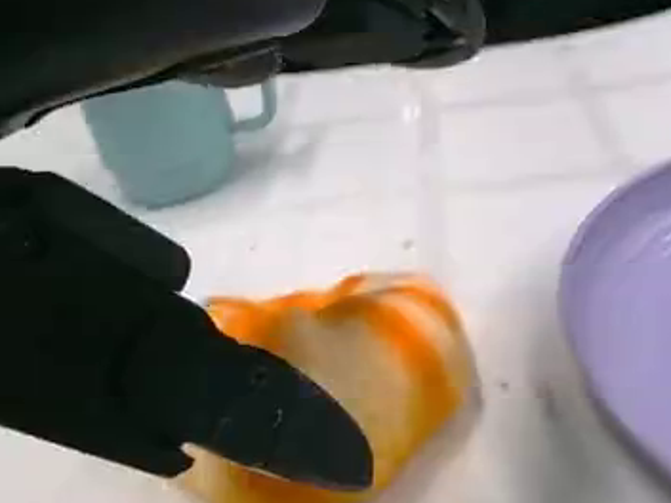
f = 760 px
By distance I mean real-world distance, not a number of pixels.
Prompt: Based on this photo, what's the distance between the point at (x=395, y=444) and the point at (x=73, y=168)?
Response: 33.0 centimetres

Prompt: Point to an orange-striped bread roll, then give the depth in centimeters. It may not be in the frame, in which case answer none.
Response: (x=359, y=368), 21.0 centimetres

